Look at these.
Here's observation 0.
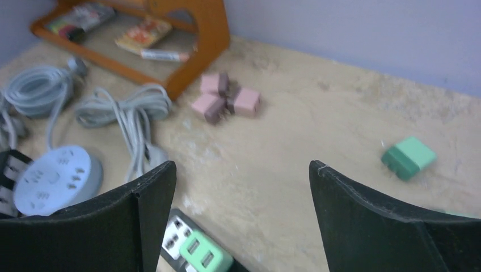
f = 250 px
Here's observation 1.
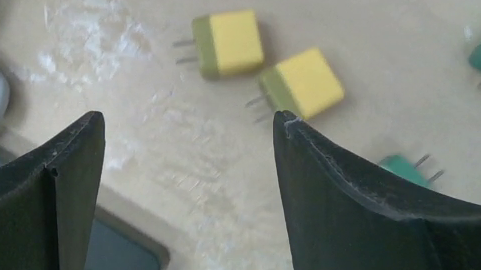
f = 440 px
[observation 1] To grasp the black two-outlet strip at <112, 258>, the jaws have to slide left.
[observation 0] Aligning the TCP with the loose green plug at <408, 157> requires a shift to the right.
